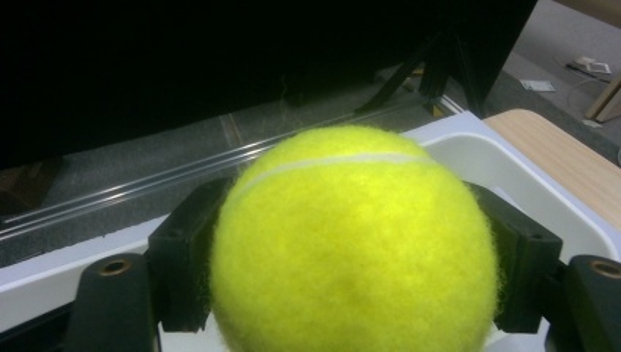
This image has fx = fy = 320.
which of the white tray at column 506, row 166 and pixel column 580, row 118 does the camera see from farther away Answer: pixel column 580, row 118
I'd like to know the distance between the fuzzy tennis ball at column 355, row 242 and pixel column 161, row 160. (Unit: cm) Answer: 126.0 centimetres
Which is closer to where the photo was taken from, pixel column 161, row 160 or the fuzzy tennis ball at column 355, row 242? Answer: the fuzzy tennis ball at column 355, row 242
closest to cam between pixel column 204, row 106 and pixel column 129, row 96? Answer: pixel column 129, row 96
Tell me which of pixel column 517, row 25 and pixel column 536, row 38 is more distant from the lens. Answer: pixel column 536, row 38
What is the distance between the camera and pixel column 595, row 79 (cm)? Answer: 152.2 centimetres
